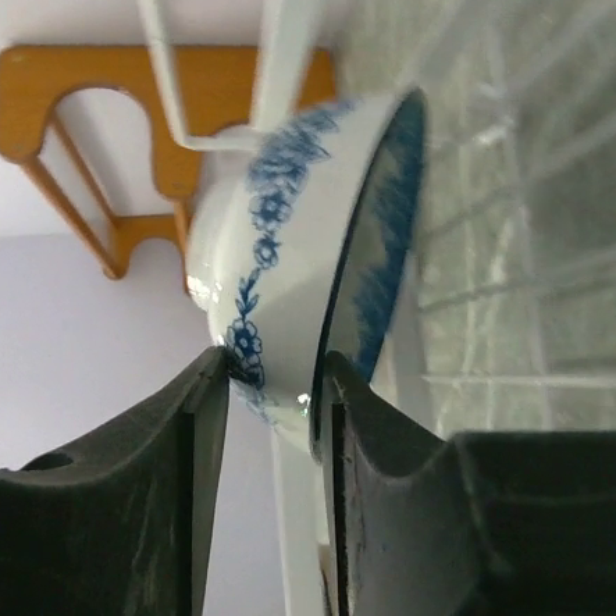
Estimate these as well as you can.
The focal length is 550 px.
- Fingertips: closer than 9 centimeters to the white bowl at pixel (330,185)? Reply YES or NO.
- YES
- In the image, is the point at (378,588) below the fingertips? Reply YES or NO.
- YES
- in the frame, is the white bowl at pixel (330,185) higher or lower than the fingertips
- higher
